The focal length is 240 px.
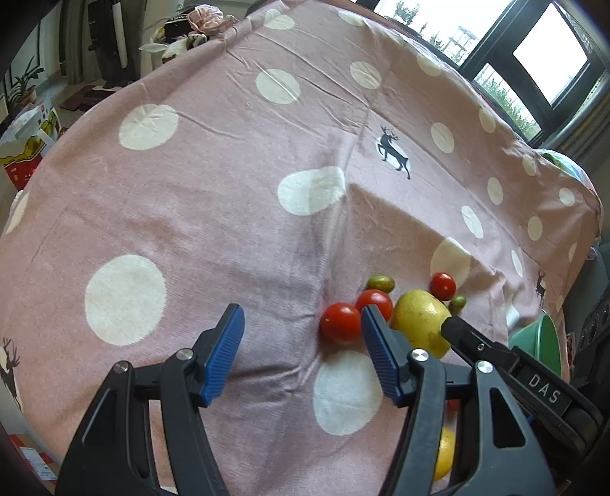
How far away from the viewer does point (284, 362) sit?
12.0 centimetres

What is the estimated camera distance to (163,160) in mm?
180

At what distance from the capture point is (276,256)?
171mm

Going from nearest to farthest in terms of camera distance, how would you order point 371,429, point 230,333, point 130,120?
point 230,333 → point 371,429 → point 130,120

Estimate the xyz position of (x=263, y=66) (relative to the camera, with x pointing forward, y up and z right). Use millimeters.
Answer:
(256, 264, -61)

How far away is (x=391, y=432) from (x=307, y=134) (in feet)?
1.094

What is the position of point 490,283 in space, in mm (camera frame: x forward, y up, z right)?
(246, -46, 254)

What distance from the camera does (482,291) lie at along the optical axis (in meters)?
0.244

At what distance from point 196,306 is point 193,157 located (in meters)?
0.141

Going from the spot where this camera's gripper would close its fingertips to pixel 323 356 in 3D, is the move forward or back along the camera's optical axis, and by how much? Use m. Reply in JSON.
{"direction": "forward", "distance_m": 0.025}

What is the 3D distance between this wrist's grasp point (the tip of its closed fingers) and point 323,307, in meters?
0.037

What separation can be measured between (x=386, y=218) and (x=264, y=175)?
0.127 m

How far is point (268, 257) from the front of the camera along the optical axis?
171 millimetres

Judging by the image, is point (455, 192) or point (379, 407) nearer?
point (379, 407)

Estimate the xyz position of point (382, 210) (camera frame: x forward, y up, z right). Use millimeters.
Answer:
(221, 40, 76)

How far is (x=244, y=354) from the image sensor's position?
11.8 cm

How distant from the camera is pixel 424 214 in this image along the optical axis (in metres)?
0.252

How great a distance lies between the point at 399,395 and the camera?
6.3 centimetres

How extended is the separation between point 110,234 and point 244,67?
0.271 meters

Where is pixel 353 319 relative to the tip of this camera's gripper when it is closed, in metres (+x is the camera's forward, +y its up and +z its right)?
(0.026, -0.014, 0.033)

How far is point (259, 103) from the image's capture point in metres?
0.251

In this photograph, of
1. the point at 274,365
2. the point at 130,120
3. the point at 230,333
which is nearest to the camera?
the point at 230,333

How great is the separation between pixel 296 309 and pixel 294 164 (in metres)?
0.161

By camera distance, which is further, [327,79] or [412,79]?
[412,79]

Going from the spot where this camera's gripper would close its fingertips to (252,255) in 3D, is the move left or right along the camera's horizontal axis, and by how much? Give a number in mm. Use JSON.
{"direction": "left", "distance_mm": 40}

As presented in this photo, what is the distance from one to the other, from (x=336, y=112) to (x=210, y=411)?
0.375 meters

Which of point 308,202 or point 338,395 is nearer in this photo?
point 338,395
